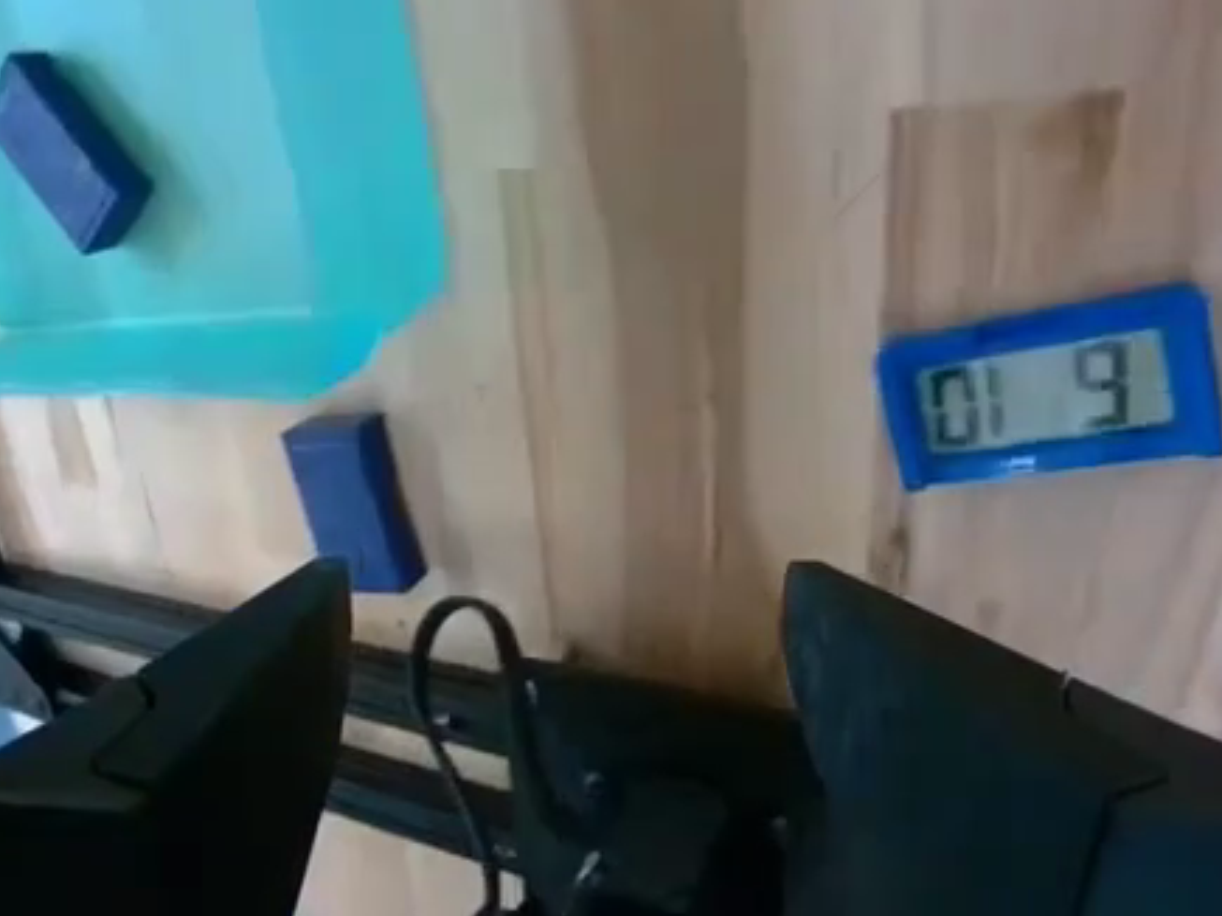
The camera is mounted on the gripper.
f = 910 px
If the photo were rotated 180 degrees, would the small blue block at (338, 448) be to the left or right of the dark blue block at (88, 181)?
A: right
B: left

B

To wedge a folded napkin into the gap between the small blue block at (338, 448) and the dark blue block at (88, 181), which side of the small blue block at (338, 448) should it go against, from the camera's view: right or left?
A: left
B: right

A

